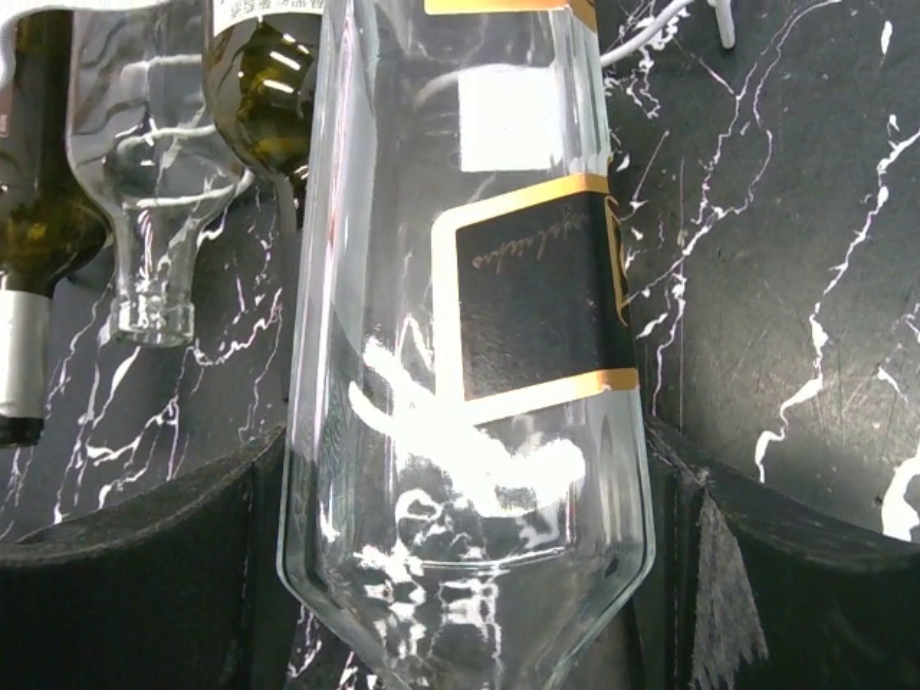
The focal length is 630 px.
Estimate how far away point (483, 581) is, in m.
0.102
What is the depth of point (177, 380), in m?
0.299
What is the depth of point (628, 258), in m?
0.211
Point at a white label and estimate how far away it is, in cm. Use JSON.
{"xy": [512, 122], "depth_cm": 12.2}
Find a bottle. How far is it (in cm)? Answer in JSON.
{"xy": [466, 557], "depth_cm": 10.2}
